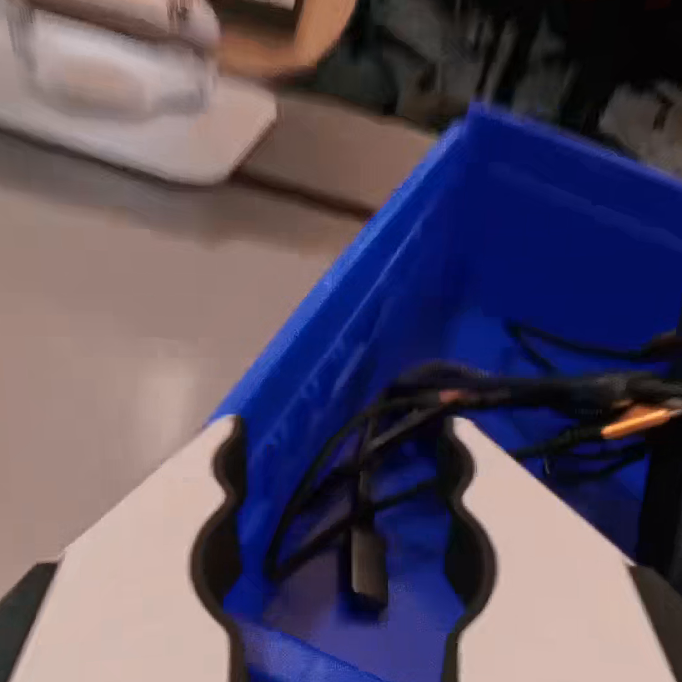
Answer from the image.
Operator: Pixel (587,84): how much farther than pixel (348,676)?
1) 177 centimetres
2) 98 centimetres
Robot: 1)
Operator: Depth to pixel (639,217), please.
1) 55 centimetres
2) 35 centimetres
Robot: 2)
Operator: How much farther off is pixel (311,87) than pixel (543,148)?
1) 464 centimetres
2) 119 centimetres
3) 235 centimetres
4) 914 centimetres
Robot: 3)
Operator: How far does pixel (588,380) lie from the point of view of this shot?
1) 24 centimetres
2) 12 centimetres
Robot: 1)
